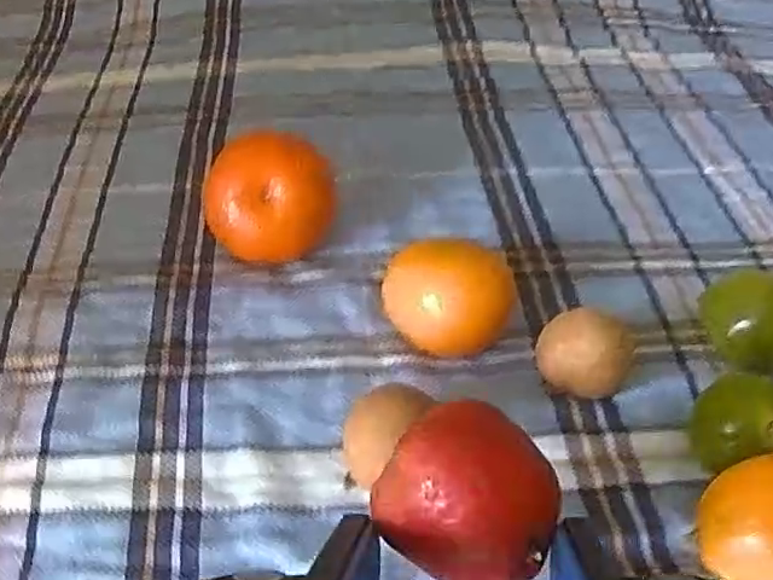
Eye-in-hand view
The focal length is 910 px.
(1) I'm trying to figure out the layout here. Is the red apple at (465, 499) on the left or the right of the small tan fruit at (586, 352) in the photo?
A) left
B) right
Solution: A
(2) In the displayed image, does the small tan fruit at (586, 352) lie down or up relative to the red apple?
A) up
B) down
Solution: A
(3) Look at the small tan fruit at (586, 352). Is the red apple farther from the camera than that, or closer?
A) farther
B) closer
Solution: B
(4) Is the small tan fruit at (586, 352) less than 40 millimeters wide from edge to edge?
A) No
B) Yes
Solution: B
